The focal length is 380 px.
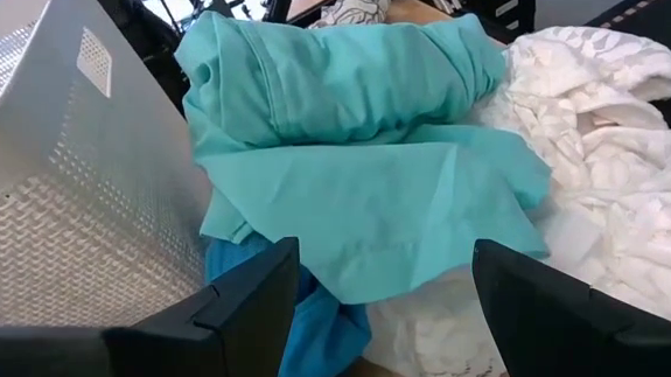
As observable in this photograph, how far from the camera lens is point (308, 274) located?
0.192 meters

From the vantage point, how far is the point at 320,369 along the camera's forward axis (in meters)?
0.182

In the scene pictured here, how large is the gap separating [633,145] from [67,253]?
1.107ft

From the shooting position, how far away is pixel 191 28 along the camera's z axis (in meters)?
0.224

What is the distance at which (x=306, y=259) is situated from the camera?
187mm

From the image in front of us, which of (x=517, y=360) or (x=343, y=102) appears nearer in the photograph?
(x=517, y=360)

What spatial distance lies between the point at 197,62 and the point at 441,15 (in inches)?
14.44

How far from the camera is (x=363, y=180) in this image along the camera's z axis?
7.81 inches

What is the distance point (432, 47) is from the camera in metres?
0.267

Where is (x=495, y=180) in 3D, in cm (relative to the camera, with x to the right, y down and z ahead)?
(8.4, -0.4, 19.4)

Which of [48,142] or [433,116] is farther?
[433,116]

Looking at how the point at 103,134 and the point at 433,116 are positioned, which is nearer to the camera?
the point at 103,134

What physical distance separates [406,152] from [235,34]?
11.8 cm

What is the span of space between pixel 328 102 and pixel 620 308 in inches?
7.48

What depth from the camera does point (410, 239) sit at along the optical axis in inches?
7.30

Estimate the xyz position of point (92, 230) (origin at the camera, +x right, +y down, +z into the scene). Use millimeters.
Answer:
(-113, 20, 180)

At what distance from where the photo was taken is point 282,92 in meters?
0.218

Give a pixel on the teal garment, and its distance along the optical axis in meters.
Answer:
(361, 148), 0.209 meters
